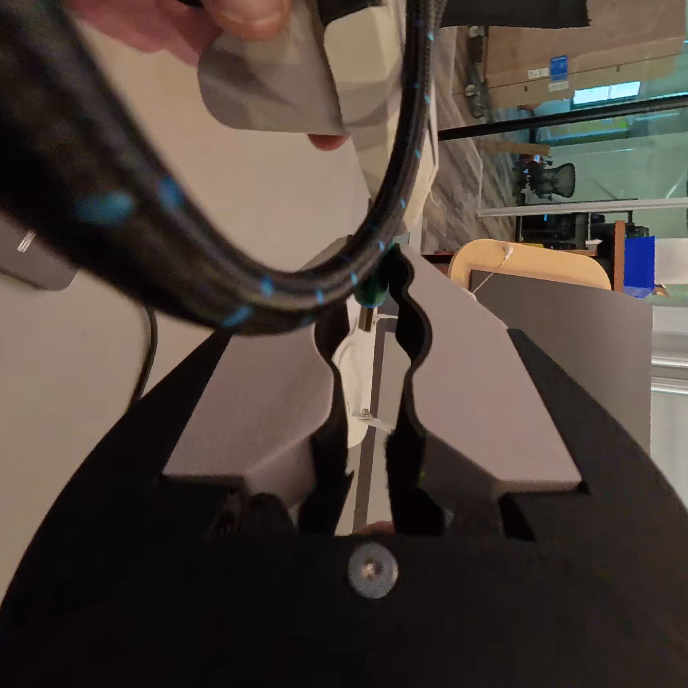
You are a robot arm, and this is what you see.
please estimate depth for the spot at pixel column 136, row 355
31.1 centimeters.
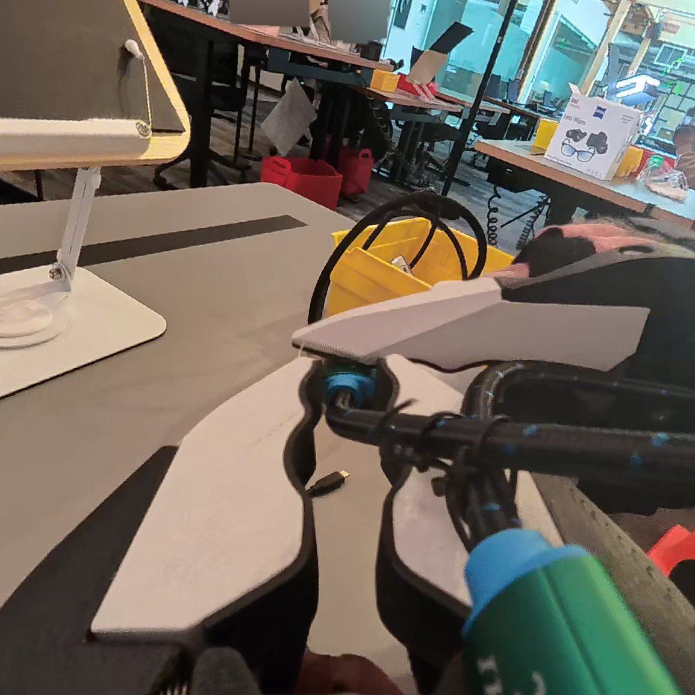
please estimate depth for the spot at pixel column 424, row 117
376.7 centimeters.
